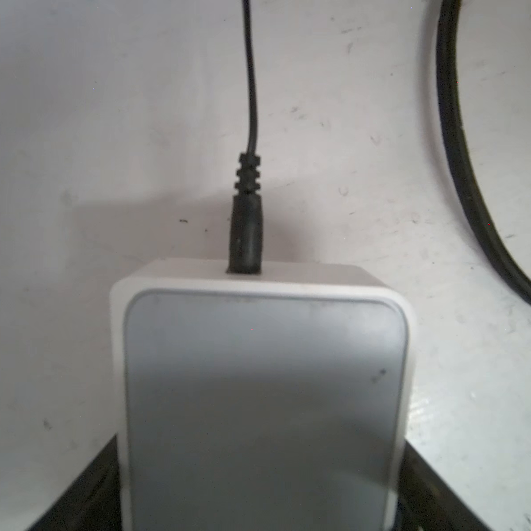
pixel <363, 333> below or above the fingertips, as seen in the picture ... above
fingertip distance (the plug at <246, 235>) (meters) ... 0.061
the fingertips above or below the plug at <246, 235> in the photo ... below
